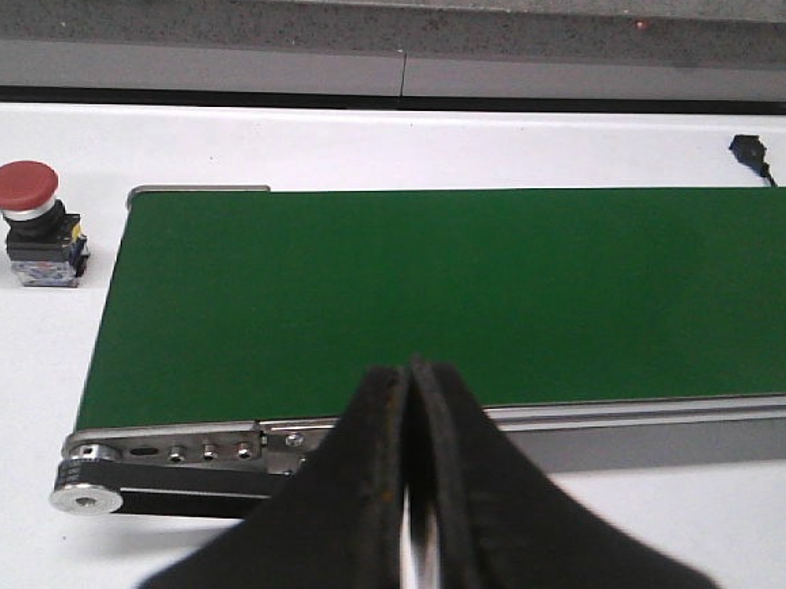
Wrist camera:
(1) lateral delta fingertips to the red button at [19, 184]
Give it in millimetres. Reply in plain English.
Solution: To be in line with the red button at [19, 184], the fingertips should slide 210 millimetres left.
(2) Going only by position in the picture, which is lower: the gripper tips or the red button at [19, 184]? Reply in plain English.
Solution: In the picture, the gripper tips appear lower than the red button at [19, 184].
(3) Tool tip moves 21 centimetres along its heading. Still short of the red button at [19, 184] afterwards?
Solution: Yep
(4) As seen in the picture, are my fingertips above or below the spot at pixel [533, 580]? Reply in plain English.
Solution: In the picture, the fingertips are above the spot at pixel [533, 580].
